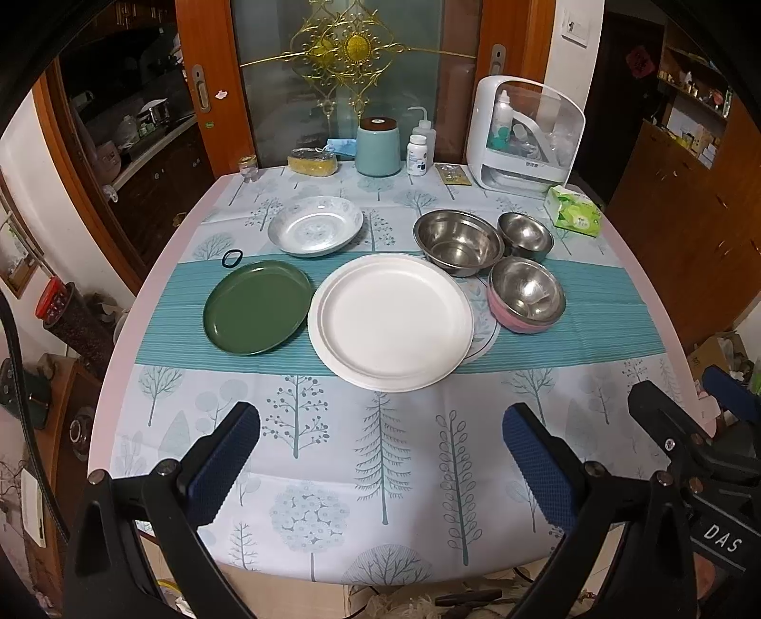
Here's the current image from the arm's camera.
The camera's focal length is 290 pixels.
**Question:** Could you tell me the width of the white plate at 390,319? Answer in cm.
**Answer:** Approx. 22.8 cm

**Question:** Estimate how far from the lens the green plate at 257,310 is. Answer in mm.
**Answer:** Approx. 411 mm

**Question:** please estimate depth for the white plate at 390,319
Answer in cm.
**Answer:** Approx. 40.9 cm

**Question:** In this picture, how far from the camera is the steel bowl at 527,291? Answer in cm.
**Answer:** Approx. 39.2 cm

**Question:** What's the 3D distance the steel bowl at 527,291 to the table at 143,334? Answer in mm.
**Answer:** Approx. 635 mm

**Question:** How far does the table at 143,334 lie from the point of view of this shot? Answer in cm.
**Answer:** Approx. 39.0 cm

